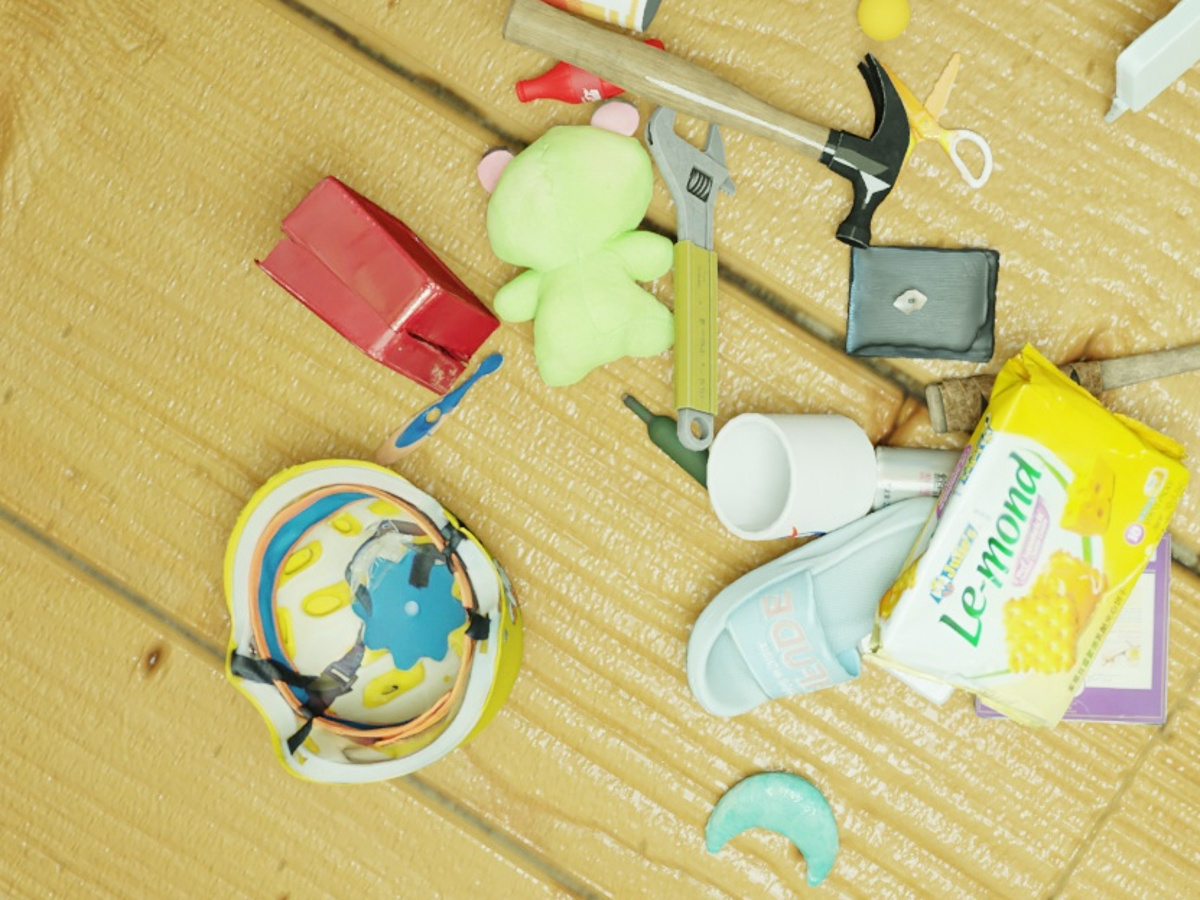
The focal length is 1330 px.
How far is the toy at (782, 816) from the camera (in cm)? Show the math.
Edges: (714, 807), (838, 848)
Actual span ≈ 10.2 cm
Apparent span = √((838 − 714)² + (848 − 807)²) = 131 px
Depth = focal length × actual span / apparent span = 1330 × 10.2 / 131 = 103.6 cm
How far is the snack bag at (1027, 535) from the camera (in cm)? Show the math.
Edges: (1086, 391), (935, 682)
Actual span ≈ 23.3 cm
Apparent span = √((1086 − 935)² + (682 − 391)²) = 328 px
Depth = focal length × actual span / apparent span = 1330 × 23.3 / 328 = 94.5 cm
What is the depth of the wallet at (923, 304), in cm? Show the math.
Edges: (848, 303), (995, 303)
Actual span ≈ 11.3 cm
Apparent span = 995 − 848 = 147 px
Depth = focal length × actual span / apparent span = 1330 × 11.3 / 147 = 102.2 cm
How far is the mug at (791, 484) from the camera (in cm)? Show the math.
Edges: (707, 476), (877, 476)
Actual span ≈ 12.7 cm
Apparent span = 877 − 707 = 170 px
Depth = focal length × actual span / apparent span = 1330 × 12.7 / 170 = 99.4 cm
